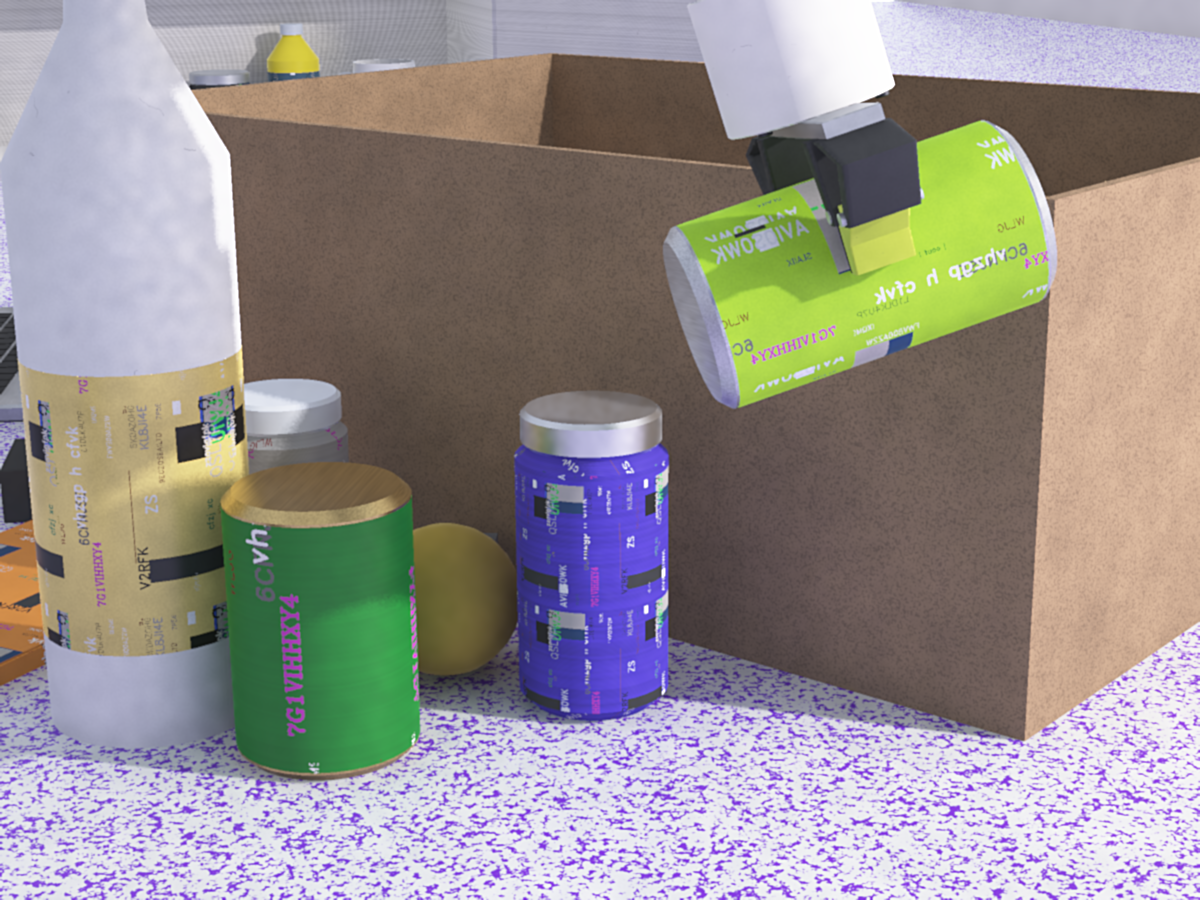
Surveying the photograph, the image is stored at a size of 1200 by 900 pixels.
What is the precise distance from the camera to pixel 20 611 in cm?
91.2

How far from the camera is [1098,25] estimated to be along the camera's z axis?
472.0 centimetres

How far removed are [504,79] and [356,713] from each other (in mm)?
699

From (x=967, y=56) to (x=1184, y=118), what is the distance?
9.544 feet

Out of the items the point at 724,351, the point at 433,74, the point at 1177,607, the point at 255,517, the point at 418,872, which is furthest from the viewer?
the point at 433,74

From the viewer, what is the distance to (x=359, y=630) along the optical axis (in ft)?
2.438

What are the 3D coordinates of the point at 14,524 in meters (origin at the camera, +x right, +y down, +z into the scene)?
(-0.322, 0.041, 1.070)

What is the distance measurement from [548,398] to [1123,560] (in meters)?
0.256

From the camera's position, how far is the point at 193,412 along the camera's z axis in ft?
2.503

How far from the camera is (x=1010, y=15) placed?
5.114 meters

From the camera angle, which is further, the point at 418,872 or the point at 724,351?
the point at 418,872

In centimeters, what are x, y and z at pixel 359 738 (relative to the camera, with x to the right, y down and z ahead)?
(-9.3, 11.2, 75.5)

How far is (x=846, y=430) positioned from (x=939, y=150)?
18.0 centimetres

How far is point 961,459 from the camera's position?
77.8 cm

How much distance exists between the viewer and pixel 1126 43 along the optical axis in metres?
4.194

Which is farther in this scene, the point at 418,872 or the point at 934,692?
the point at 934,692

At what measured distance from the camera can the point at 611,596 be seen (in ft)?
2.595
